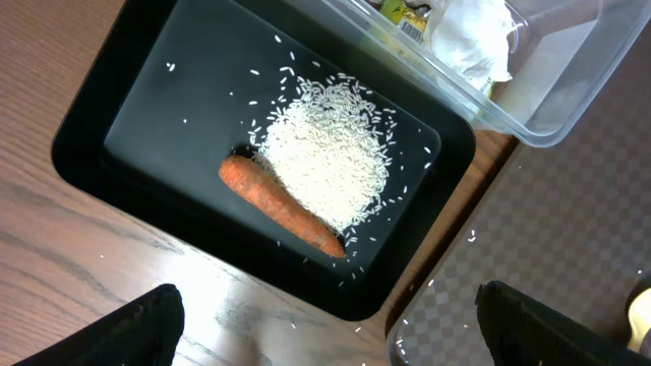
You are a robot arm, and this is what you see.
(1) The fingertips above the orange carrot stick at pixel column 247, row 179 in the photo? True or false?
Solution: false
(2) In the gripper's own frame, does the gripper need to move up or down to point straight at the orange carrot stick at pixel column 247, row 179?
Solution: down
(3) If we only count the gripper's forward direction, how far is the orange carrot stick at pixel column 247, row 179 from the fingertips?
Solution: 15.7 centimeters
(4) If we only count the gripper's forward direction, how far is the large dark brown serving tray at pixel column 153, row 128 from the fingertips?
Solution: 18.7 centimeters
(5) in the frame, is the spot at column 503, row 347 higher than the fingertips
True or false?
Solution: false
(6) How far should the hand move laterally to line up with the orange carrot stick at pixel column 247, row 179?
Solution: left by 6.1 centimeters
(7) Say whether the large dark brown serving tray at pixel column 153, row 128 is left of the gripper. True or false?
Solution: true
